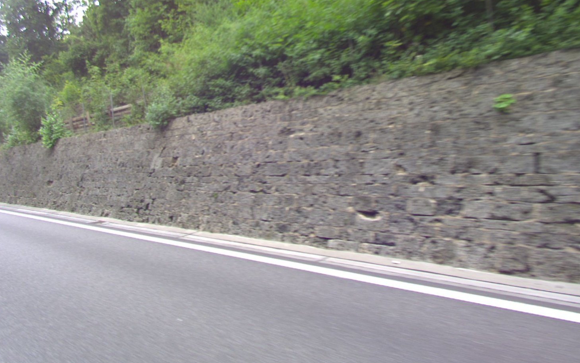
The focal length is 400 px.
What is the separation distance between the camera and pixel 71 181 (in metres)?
15.3

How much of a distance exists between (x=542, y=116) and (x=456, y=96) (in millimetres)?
1253

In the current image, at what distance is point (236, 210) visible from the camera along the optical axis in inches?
354

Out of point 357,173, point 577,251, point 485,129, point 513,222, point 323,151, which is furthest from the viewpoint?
point 323,151

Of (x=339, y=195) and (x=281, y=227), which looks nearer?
(x=339, y=195)

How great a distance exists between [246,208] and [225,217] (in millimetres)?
692

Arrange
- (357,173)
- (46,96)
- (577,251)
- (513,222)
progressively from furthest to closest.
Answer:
(46,96), (357,173), (513,222), (577,251)

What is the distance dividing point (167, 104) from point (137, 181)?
8.36 ft

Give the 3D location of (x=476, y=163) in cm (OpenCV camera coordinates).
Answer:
(279, -27, 604)

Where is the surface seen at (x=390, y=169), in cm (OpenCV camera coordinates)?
(172, -21, 688)

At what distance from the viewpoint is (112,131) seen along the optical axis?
14016mm

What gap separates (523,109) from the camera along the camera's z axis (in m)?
5.80

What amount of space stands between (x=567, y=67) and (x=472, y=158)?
5.53 feet

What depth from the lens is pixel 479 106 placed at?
20.2ft

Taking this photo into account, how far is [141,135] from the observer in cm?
1260

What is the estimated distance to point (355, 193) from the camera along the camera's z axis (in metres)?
7.15

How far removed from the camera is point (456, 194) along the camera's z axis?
241 inches

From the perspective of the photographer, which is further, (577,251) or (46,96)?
(46,96)

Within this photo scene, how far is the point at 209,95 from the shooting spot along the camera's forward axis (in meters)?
11.4

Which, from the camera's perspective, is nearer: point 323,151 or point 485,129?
point 485,129

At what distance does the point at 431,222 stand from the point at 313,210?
2.25 m

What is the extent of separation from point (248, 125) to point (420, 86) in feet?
13.5

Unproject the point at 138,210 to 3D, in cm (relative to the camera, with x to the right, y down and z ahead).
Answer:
(-454, 84, 1173)
